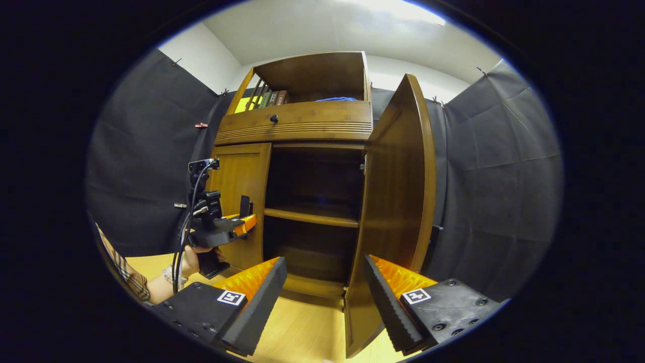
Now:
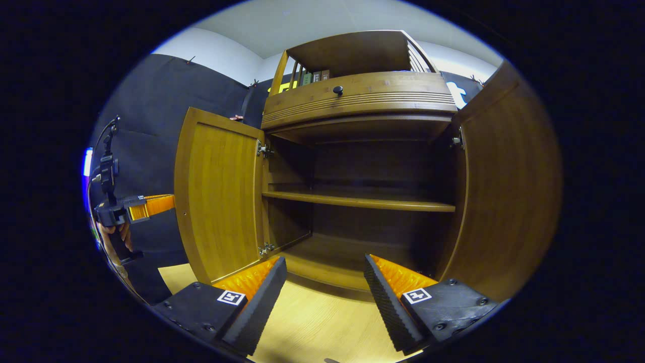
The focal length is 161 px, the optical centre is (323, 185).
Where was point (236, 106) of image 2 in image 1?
[203, 113]
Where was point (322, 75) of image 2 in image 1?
[279, 96]
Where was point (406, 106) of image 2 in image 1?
[325, 135]
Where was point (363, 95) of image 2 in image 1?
[293, 124]
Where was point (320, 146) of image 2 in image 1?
hidden
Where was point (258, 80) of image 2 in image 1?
[228, 89]
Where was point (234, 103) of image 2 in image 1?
[202, 111]
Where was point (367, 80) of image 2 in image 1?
[300, 110]
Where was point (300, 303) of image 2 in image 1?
hidden
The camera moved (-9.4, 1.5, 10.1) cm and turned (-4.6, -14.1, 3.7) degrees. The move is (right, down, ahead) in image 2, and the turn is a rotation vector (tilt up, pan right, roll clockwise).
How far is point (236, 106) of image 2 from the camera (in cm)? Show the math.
Same point in image 1: (203, 113)
Lens distortion: too large to triangulate
Estimated depth ≈ 101.1 cm
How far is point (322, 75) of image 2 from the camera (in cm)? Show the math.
Same point in image 1: (279, 96)
Lens distortion: too large to triangulate
Estimated depth ≈ 63.4 cm
